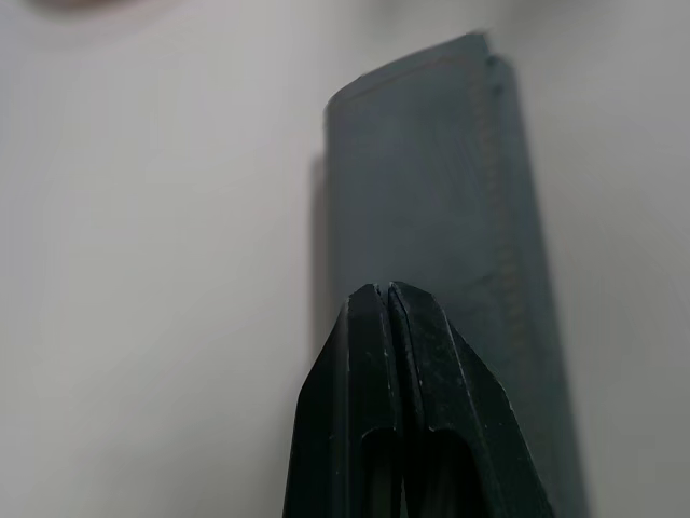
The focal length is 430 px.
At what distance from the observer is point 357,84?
12.4 cm

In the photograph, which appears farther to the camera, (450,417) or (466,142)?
(466,142)

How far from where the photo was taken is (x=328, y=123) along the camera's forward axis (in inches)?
5.05

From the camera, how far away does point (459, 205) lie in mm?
101

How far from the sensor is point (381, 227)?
0.108m

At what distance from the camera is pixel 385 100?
4.64 inches

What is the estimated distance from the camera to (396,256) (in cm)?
10.4

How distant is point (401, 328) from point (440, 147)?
55 mm

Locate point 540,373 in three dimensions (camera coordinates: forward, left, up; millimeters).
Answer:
(91, -41, -24)

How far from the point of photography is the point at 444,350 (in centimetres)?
6.8

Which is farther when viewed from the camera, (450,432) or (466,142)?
(466,142)

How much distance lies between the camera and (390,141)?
0.113m

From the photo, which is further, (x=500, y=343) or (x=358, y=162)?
(x=358, y=162)

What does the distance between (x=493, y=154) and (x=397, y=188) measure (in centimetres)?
2.4

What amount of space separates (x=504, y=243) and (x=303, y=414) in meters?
0.059

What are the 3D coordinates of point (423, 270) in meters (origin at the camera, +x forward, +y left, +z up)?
(0.100, -0.018, -0.002)

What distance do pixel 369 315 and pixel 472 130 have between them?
5.9 cm

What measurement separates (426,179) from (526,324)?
0.136 ft

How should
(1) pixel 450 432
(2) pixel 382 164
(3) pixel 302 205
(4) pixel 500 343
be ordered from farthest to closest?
(3) pixel 302 205 → (2) pixel 382 164 → (4) pixel 500 343 → (1) pixel 450 432

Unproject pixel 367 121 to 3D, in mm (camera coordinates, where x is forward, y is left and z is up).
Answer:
(119, -6, 39)

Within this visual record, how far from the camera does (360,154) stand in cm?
11.7

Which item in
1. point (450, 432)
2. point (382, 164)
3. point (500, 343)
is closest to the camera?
point (450, 432)
